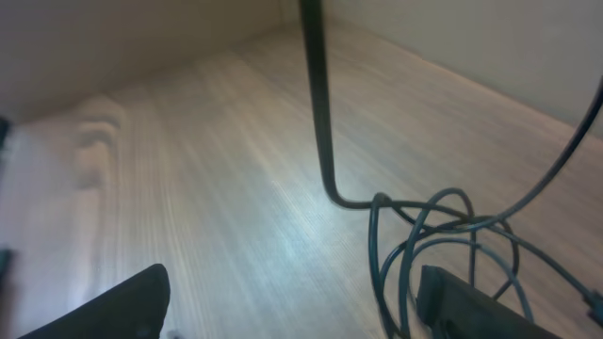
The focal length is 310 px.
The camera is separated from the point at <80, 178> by 505 mm.
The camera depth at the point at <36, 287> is 371 mm.
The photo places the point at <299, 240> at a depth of 355 mm.
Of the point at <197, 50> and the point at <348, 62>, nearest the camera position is the point at <348, 62>.
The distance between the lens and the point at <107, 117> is 630 mm.
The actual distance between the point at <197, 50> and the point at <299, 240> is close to 610 mm.
